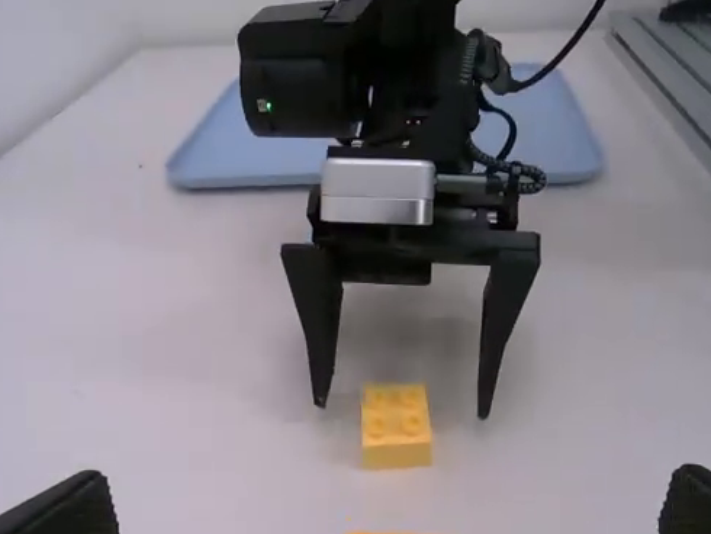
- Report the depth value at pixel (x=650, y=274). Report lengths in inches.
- roughly 14.2 inches
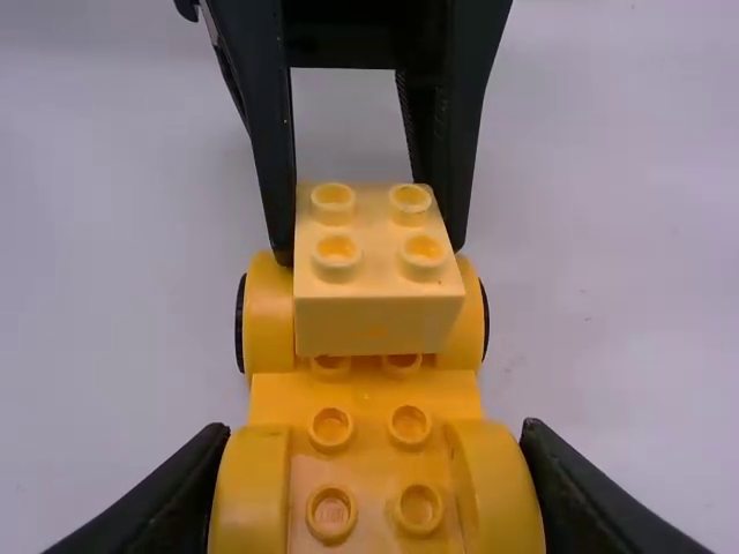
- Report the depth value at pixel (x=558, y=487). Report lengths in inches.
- roughly 2.9 inches
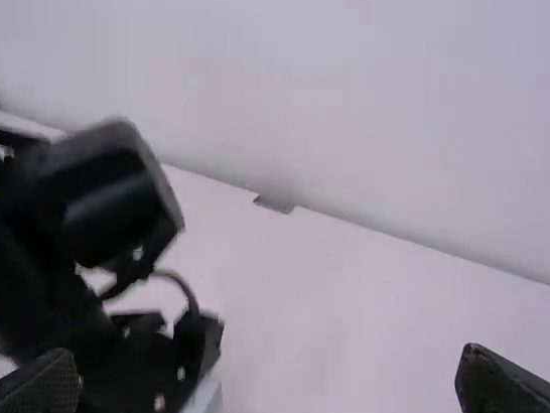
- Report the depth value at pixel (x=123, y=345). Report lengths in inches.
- roughly 9.2 inches
